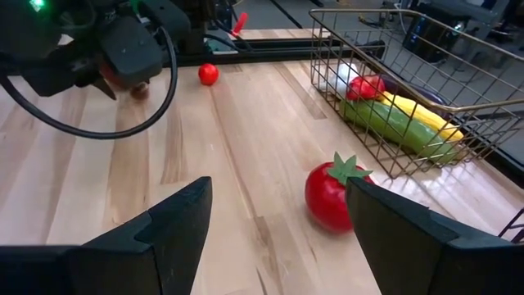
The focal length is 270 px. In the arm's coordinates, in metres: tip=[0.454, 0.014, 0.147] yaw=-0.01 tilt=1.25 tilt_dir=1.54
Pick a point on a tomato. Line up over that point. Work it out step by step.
Tomato: pixel (208, 70)
Going straight down, the gripper lands: below the image
Gap right in the image: about -0.090 m
Gap up in the image: about 0.347 m
Image right, in the arm's axes = (cos(yaw), sin(yaw)) = (cos(-0.01), sin(-0.01)) = (1.000, -0.010)
Image up, in the arm's axes = (-sin(yaw), cos(yaw)) = (0.010, 1.000)
Move = gap right * image right + gap up * image up = -0.090 * (1.000, -0.010) + 0.347 * (0.010, 1.000) = (-0.087, 0.348) m
Goal = tip + move = (0.454, 0.014) + (-0.087, 0.348) = (0.367, 0.362) m
Length of the move = sqrt((-0.087)^2 + 0.348^2) = 0.359 m
Already lined up (within 0.02 m)? 0.359 >= 0.02, so no
